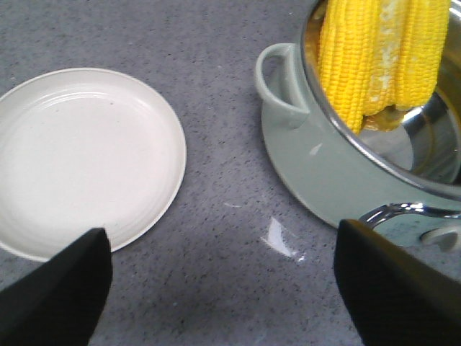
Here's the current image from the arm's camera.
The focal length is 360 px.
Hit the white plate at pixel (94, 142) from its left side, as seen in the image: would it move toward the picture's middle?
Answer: yes
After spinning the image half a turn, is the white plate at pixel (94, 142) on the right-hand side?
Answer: yes
